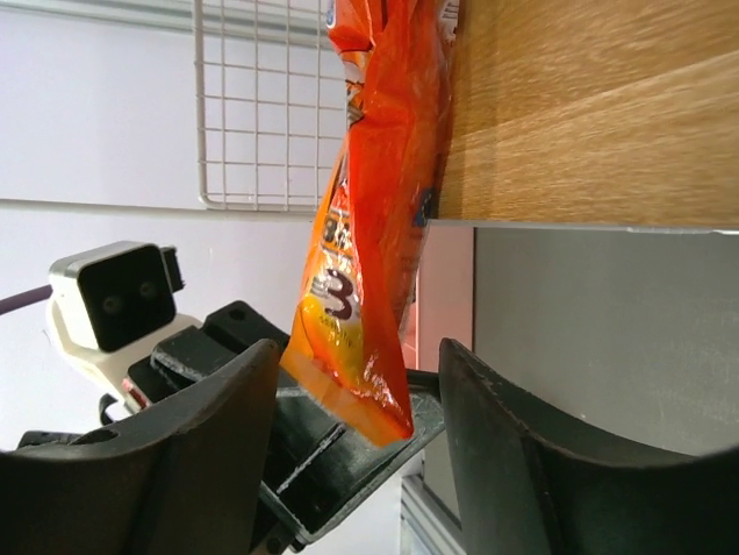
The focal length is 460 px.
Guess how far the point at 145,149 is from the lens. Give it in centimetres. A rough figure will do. 62 cm.
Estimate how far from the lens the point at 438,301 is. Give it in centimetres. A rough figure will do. 54 cm.
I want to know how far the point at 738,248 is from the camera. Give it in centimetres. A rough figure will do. 28 cm.
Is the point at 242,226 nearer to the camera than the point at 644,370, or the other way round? The point at 644,370.
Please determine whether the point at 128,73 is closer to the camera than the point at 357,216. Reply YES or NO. NO.
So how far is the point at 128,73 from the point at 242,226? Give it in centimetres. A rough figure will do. 25 cm.
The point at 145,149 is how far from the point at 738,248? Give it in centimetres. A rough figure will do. 66 cm.
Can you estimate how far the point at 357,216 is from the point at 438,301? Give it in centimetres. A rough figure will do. 43 cm.
